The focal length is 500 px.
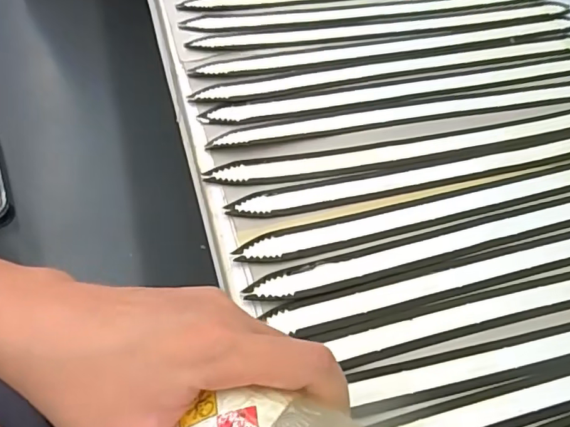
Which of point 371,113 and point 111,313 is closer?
point 111,313

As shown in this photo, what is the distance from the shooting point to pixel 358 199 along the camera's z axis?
0.526 metres

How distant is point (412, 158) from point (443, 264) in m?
0.135

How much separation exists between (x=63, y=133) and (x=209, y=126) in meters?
1.791

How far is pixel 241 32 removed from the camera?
0.653 metres

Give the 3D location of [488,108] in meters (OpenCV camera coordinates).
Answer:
(0.252, -0.130, 0.610)

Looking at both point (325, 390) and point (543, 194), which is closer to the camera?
point (325, 390)

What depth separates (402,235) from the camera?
503 mm

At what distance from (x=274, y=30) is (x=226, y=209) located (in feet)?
0.942

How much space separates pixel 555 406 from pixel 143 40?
1925 millimetres

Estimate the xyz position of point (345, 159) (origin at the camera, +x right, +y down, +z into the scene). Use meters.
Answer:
(0.067, -0.061, 0.555)

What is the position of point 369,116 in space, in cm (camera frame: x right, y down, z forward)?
(10.1, -11.6, 58.9)

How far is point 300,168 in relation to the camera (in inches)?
21.37

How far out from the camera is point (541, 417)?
1.344ft

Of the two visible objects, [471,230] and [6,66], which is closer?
[471,230]

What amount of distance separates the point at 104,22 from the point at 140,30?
141 mm

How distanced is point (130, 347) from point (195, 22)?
0.547 metres

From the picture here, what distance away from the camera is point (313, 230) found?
0.499 m

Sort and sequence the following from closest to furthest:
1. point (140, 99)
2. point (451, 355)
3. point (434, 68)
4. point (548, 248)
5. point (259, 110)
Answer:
point (451, 355) < point (548, 248) < point (259, 110) < point (434, 68) < point (140, 99)

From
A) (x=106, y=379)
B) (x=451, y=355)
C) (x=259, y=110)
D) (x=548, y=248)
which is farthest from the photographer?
(x=259, y=110)

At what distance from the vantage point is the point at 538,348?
0.443 metres

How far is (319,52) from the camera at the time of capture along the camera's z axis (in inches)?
25.36

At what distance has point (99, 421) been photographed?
190 mm
